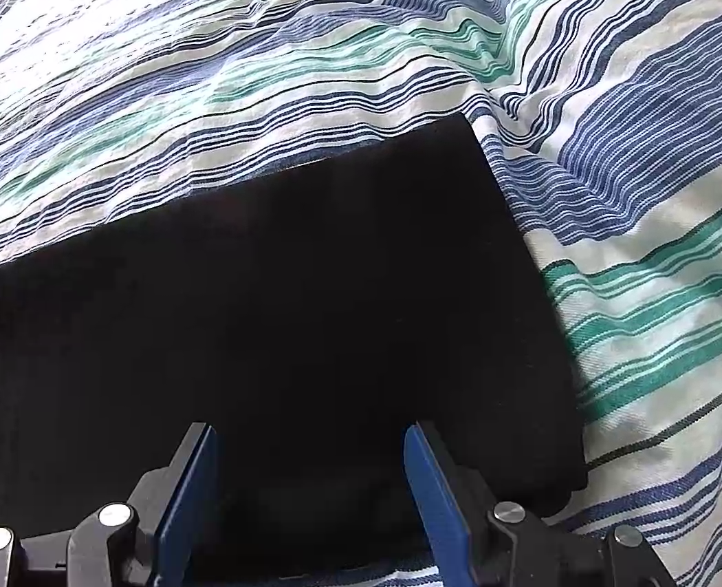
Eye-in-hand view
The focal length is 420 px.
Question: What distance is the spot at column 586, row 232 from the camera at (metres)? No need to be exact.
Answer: Approx. 0.15 metres

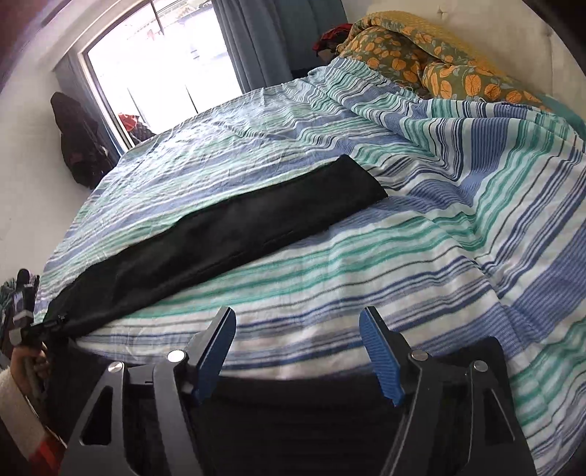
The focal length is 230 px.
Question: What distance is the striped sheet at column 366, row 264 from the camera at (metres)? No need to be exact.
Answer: Approx. 0.22 metres

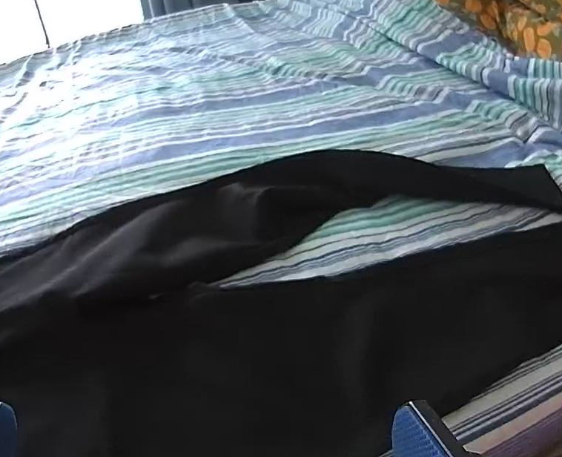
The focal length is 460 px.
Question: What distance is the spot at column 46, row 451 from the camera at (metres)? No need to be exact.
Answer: Approx. 0.29 metres

